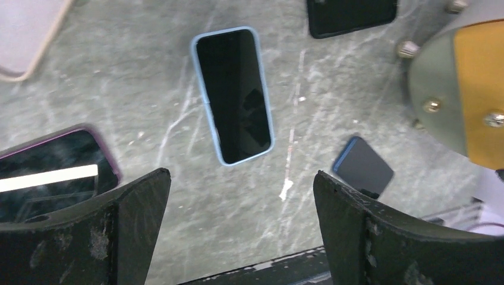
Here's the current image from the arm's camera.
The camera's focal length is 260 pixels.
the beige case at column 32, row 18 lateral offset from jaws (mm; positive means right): -173
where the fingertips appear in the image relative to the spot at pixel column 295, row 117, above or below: below
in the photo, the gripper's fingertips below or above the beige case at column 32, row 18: below
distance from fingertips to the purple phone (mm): 189
